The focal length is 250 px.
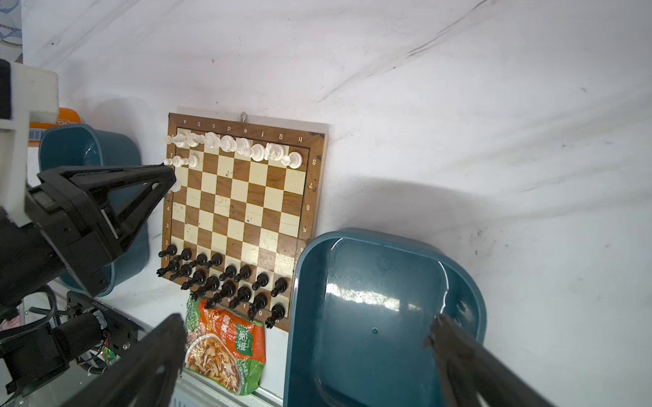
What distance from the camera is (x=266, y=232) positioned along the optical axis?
0.319 m

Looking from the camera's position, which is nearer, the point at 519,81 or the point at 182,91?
the point at 519,81

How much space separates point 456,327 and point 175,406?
0.553m

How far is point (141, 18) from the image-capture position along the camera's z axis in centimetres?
34.7

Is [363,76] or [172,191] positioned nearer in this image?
[363,76]

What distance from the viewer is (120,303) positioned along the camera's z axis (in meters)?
0.455

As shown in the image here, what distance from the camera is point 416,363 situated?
0.302 m

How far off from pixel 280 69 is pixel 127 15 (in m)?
0.290

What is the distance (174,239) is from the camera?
1.210ft

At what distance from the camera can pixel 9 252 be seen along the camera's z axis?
5.56 inches

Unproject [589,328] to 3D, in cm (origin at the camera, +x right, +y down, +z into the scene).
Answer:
(23.3, 10.3, 25.2)

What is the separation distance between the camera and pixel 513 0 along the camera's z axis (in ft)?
0.742

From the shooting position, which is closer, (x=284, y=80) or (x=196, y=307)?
(x=284, y=80)

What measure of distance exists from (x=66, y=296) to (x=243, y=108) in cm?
50.2

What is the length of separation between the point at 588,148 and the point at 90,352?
82.4cm

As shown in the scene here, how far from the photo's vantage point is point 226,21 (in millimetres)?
307

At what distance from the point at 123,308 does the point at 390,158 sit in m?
0.533

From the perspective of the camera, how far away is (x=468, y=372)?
0.267 feet

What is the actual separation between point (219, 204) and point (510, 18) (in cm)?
36.5

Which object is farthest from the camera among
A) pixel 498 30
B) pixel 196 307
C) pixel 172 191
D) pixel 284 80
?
pixel 196 307

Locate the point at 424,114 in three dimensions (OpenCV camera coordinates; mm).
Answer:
(100, -87, 261)

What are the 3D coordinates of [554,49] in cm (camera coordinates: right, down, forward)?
(19.6, -12.5, 22.5)

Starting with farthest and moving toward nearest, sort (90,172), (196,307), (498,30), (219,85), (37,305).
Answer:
(37,305)
(196,307)
(219,85)
(498,30)
(90,172)
